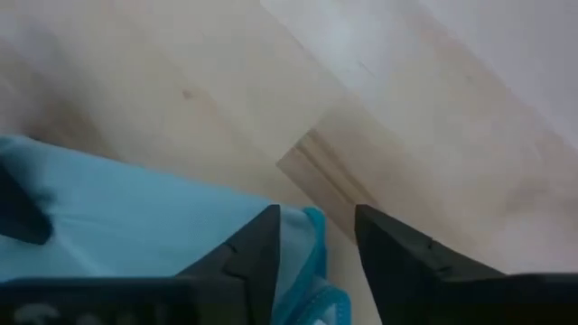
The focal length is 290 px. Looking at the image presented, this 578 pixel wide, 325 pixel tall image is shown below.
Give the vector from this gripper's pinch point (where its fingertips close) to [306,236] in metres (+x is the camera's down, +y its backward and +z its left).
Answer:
(0.011, -0.012, 0.004)

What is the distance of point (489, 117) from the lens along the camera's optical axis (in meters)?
0.116

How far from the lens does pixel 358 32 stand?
0.392 ft

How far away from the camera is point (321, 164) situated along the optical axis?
126mm

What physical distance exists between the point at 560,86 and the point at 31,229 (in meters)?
0.229

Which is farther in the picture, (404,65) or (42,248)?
(42,248)

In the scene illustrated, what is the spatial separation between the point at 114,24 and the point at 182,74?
4.0 centimetres

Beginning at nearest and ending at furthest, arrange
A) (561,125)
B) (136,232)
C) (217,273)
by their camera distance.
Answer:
1. (217,273)
2. (561,125)
3. (136,232)

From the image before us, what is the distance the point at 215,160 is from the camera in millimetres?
132

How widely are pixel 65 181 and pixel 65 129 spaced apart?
2.6 cm

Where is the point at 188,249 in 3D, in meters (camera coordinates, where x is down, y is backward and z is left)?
(0.039, -0.133, 0.047)

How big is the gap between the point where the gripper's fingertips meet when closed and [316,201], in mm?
18

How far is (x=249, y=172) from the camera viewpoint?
0.428ft

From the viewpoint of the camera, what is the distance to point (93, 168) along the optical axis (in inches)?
5.31

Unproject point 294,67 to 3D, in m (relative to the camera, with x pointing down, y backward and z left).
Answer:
(-0.041, -0.124, -0.002)

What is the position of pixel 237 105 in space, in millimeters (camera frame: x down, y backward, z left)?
(-26, -129, 24)

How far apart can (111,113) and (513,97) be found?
6.83 inches

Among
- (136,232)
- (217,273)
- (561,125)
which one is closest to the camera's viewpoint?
(217,273)

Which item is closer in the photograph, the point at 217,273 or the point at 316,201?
the point at 217,273

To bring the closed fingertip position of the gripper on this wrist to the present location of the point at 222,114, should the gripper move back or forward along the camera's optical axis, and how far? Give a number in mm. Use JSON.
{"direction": "forward", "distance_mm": 21}

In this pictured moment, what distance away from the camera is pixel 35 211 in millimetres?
132

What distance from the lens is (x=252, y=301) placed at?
0.242ft

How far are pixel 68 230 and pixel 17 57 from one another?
8.8 centimetres

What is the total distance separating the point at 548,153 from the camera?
0.114 metres

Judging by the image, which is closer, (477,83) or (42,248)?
(477,83)

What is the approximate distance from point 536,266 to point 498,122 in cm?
6.1

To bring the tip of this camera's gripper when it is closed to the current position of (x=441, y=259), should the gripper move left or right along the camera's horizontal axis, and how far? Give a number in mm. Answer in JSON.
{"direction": "right", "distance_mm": 23}
